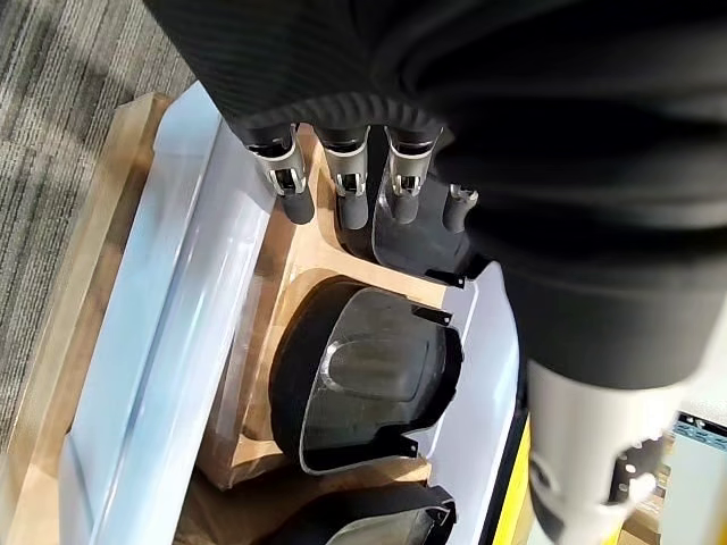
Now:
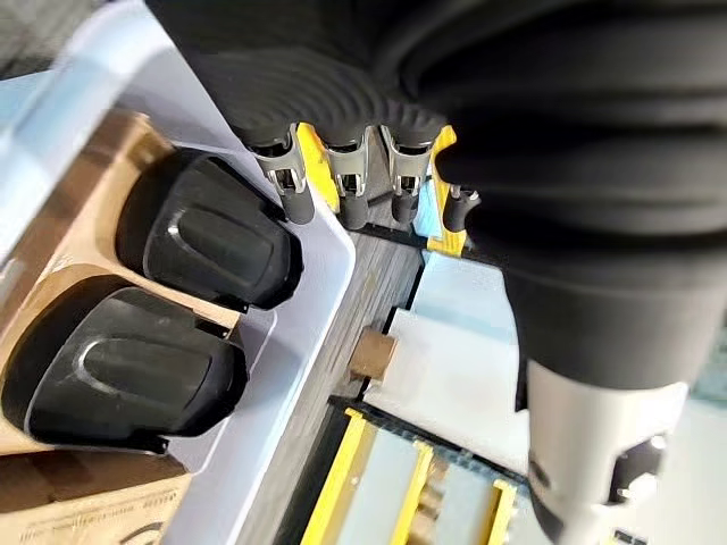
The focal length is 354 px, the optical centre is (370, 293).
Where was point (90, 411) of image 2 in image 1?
[342, 418]
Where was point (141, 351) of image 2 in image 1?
[372, 349]
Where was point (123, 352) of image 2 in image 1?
[358, 353]
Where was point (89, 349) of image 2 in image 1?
[331, 356]
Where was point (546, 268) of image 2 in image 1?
on the gripper
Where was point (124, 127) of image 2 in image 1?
hidden
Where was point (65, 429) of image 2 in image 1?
[327, 440]
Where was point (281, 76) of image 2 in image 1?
on the gripper
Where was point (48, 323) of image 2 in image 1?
[296, 337]
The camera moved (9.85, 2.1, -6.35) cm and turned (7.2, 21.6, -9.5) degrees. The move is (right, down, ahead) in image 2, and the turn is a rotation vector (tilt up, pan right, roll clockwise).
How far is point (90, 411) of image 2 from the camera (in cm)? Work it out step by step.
In image 1: (342, 418)
Lens distortion: small
Corrected for the turn = (342, 418) rotated by (-7.2, -21.6, 9.5) degrees = (161, 471)
Parallax in x = 161 - 90 = 71 px
Pixels from centre = 161 - 370 = -209 px
Depth = (focal length × move right - pixels from centre × move ahead) / parallax = (354 × 9.85 - (-209) × (-6.35)) / 71 = (3486.9 - 1327.15) / 71 = 2159.75 / 71 = 30.4 cm
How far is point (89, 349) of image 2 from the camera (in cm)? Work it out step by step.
In image 1: (331, 356)
Lens distortion: small
Corrected for the turn = (331, 356) rotated by (-7.2, -21.6, 9.5) degrees = (163, 394)
Parallax in x = 163 - 89 = 74 px
Pixels from centre = 163 - 370 = -207 px
Depth = (focal length × move right - pixels from centre × move ahead) / parallax = (354 × 9.85 - (-207) × (-6.35)) / 74 = (3486.9 - 1314.45) / 74 = 2172.45 / 74 = 29.4 cm
